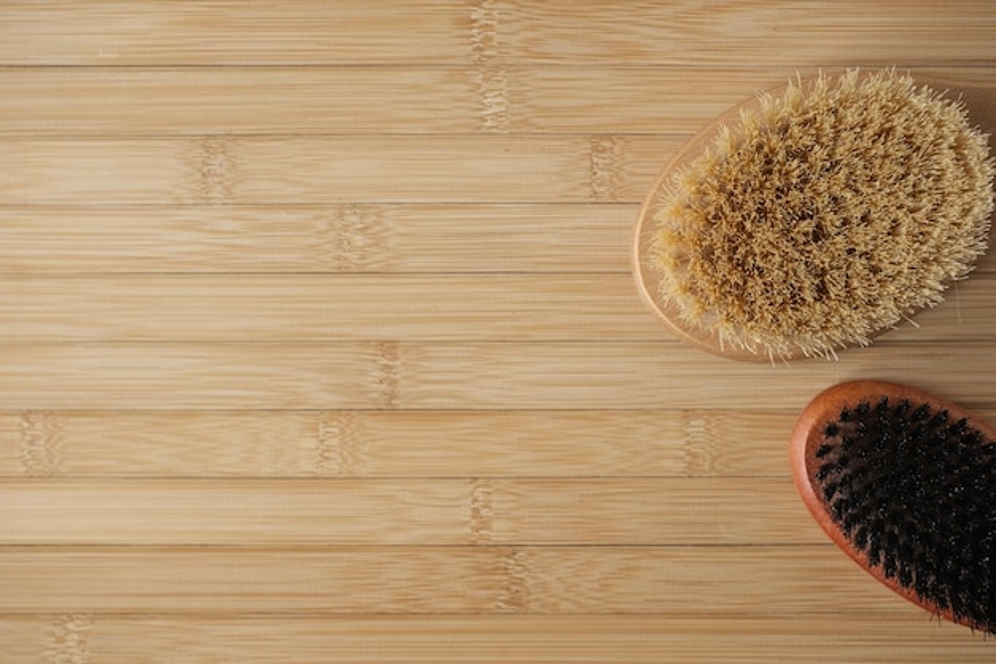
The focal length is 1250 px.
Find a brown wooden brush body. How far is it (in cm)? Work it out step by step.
Location: (692, 152)
Endpoints: (638, 289), (985, 88)
Apparent size = √((985 − 638)² + (289 − 88)²) = 401 px
Physical size ≈ 12.8 cm
Distance = focal length × physical size ÷ apparent size = 1250 × 12.8 ÷ 401 = 39.9 cm
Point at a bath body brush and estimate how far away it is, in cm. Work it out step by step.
Location: (818, 214)
Endpoints: (643, 293), (993, 128)
Apparent size = √((993 − 643)² + (293 − 128)²) = 387 px
Physical size ≈ 11.9 cm
Distance = focal length × physical size ÷ apparent size = 1250 × 11.9 ÷ 387 = 38.4 cm
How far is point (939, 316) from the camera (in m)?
0.418
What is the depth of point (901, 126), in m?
0.381
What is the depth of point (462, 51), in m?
0.418
